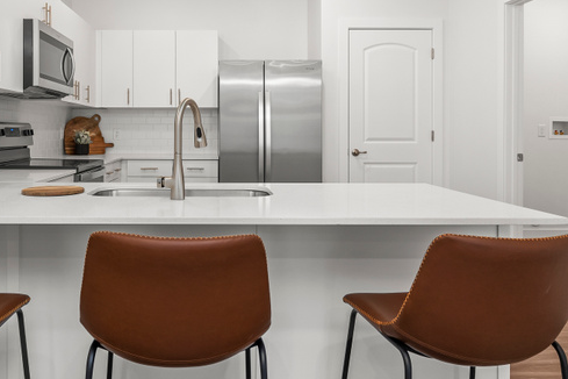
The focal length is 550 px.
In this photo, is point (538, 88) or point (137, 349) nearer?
point (137, 349)

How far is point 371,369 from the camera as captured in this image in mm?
1803

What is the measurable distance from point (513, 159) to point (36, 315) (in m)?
3.29

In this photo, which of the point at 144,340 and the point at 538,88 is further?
the point at 538,88

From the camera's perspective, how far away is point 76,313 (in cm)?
168

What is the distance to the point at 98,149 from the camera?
467 centimetres

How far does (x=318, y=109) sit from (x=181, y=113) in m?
2.71

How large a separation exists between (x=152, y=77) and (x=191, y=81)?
1.09 feet

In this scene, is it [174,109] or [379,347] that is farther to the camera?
[174,109]

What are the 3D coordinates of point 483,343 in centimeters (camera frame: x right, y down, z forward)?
(44, 33, 132)

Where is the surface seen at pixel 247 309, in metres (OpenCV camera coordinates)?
(-0.09, 0.27, 1.28)

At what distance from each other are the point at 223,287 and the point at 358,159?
3.53 meters

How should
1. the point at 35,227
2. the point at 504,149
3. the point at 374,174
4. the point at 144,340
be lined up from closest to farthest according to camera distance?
the point at 144,340, the point at 35,227, the point at 504,149, the point at 374,174

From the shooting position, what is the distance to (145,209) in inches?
58.9

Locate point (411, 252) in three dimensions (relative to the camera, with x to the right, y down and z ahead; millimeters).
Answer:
(388, 188, 1788)

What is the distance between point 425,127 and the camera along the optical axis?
4.72m

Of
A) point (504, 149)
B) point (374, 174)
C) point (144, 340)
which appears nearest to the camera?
point (144, 340)

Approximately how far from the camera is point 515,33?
12.7 ft

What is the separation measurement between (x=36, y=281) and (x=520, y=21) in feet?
11.7

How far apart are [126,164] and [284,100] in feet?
4.67

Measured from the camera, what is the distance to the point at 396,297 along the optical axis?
5.36 ft

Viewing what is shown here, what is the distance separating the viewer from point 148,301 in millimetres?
1220

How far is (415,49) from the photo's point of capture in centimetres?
463
